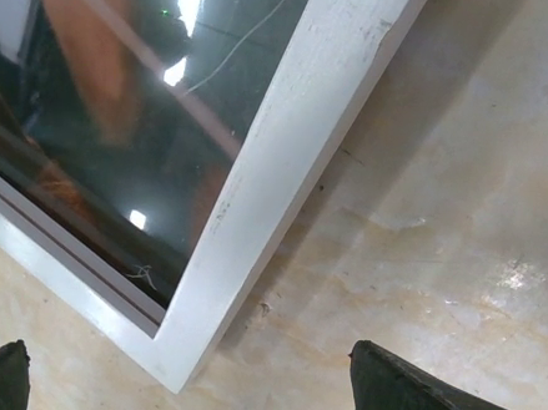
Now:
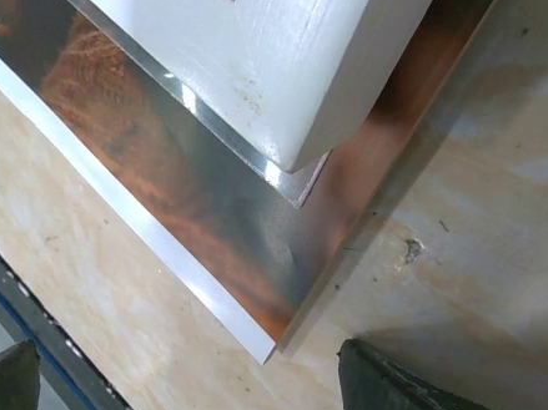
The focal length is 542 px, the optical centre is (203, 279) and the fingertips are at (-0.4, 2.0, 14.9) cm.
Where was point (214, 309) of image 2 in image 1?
[137, 357]
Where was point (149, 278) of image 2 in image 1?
[81, 341]
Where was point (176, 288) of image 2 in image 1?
[106, 345]
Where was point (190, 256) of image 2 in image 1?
[125, 319]
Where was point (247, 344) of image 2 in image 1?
[164, 380]
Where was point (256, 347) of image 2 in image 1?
[174, 380]
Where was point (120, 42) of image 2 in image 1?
[79, 191]
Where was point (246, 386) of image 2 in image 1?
out of view
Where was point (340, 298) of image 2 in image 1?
[227, 340]
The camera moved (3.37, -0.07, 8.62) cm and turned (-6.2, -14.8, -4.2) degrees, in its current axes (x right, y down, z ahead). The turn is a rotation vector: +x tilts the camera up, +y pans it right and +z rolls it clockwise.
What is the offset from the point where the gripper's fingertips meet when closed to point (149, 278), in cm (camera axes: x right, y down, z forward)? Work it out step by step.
Same point in image 1: (81, 341)
Lens distortion: small
With the camera's turn undone = (81, 341) rotated by (6.2, 14.8, 4.2) degrees = (221, 277)
Disparity in x = 221 - 149 = 72 px
Pixels from centre = 221 - 203 = 18 px
Depth = (focal length × move right - pixels from centre × move ahead) / disparity = (542 × 3.37 - 18 × 8.62) / 72 = (1826.54 - 155.16) / 72 = 1671.38 / 72 = 23.2 cm
Right of the camera = (x - centre x) × depth / focal length = (149 - 203) × 23.2 / 542 = -2.3 cm
Down from the camera = (y - centre y) × depth / focal length = (278 - 279) × 23.2 / 542 = 0.0 cm
Offset = (right, down, depth) - fingertips = (-2.3, 0.0, 23.2) - (-0.4, 2.0, 14.9) = (-1.9, -2.0, 8.3) cm
Between the fingers? no
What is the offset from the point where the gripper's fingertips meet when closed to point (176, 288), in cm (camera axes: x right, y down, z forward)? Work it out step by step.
Same point in image 1: (106, 345)
Lens distortion: small
With the camera's turn undone = (106, 345) rotated by (6.2, 14.8, 4.2) degrees = (245, 283)
Disparity in x = 245 - 176 = 69 px
Pixels from centre = 245 - 203 = 42 px
Depth = (focal length × move right - pixels from centre × move ahead) / disparity = (542 × 3.37 - 42 × 8.62) / 69 = (1826.54 - 362.04) / 69 = 1464.5 / 69 = 21.2 cm
Right of the camera = (x - centre x) × depth / focal length = (176 - 203) × 21.2 / 542 = -1.1 cm
Down from the camera = (y - centre y) × depth / focal length = (288 - 279) × 21.2 / 542 = 0.4 cm
Offset = (right, down, depth) - fingertips = (-1.1, 0.4, 21.2) - (-0.4, 2.0, 14.9) = (-0.7, -1.6, 6.3) cm
Between the fingers? no
